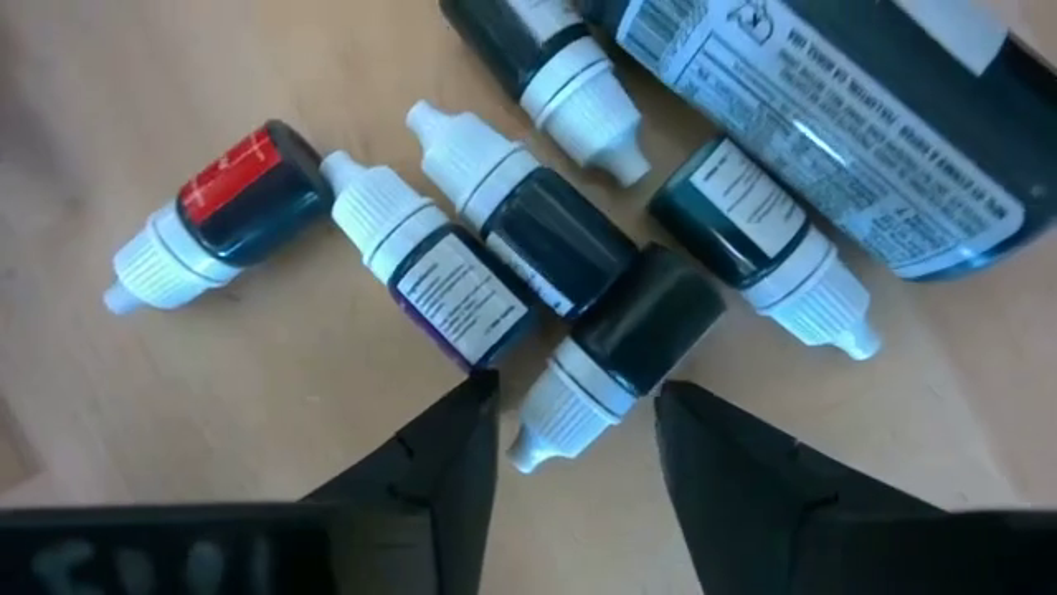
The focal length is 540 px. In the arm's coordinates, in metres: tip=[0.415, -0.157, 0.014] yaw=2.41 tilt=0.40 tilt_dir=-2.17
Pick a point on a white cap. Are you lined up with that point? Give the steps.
White cap: at (573, 402)
Spot straight below the gripper: (582, 395)
Error right in the image ≈ -0.002 m
Error up in the image ≈ 0.001 m
Image right, in the arm's axes = (cos(yaw), sin(yaw)) = (cos(2.41), sin(2.41)) = (-0.744, 0.668)
Image up, in the arm's axes = (-sin(yaw), cos(yaw)) = (-0.668, -0.744)
Move = error right * image right + error up * image up = -0.002 * (-0.744, 0.668) + 0.001 * (-0.668, -0.744) = (0.001, -0.002) m
New position = tip + move = (0.415, -0.157) + (0.001, -0.002) = (0.416, -0.159) m
Length of the move = sqrt(0.001^2 + (-0.002)^2) = 0.002 m
Lined up (within 0.02 m)? 0.002 < 0.02, so yes
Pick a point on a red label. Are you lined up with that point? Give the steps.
Red label: at (232, 174)
Spot straight below the gripper: (582, 395)
Error right in the image ≈ -0.064 m
Error up in the image ≈ 0.041 m
Image right, in the arm's axes = (cos(yaw), sin(yaw)) = (cos(2.41), sin(2.41)) = (-0.744, 0.668)
Image up, in the arm's axes = (-sin(yaw), cos(yaw)) = (-0.668, -0.744)
Move = error right * image right + error up * image up = -0.064 * (-0.744, 0.668) + 0.041 * (-0.668, -0.744) = (0.020, -0.073) m
New position = tip + move = (0.415, -0.157) + (0.020, -0.073) = (0.435, -0.230) m
Length of the move = sqrt(0.020^2 + (-0.073)^2) = 0.076 m
Lined up (within 0.02 m)? 0.076 >= 0.02, so no
